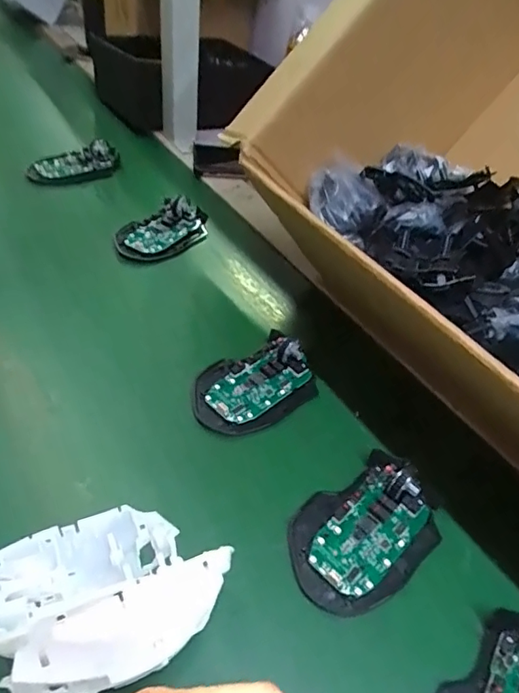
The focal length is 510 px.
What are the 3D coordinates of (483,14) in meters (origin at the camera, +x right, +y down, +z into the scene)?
(0.192, -0.284, 0.435)

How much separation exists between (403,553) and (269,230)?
433 millimetres

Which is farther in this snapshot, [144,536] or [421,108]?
[421,108]

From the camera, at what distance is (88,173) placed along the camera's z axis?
656mm

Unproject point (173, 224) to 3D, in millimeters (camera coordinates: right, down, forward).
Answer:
(-97, -137, 575)

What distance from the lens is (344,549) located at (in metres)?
0.32

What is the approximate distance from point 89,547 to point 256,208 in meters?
0.45

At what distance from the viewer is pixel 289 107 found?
383 millimetres

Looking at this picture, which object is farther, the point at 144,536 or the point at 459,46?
the point at 459,46

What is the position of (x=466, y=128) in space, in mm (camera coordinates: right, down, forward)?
(209, -220, 515)

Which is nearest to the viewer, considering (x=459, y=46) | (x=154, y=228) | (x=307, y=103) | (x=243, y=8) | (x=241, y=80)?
(x=307, y=103)

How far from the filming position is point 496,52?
46.9cm

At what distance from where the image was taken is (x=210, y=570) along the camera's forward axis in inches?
10.19

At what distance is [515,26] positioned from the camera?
46.0cm

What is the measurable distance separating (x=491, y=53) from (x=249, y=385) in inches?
14.87

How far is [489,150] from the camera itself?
1.782ft

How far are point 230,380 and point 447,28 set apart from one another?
345 mm

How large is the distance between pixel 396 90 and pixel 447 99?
0.07 metres

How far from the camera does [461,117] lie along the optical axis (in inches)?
19.83

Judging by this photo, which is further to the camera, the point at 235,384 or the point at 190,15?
the point at 190,15

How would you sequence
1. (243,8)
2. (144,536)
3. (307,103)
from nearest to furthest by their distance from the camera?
(144,536) < (307,103) < (243,8)

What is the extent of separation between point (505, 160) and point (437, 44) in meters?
0.18

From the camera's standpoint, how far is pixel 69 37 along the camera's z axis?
1.16m
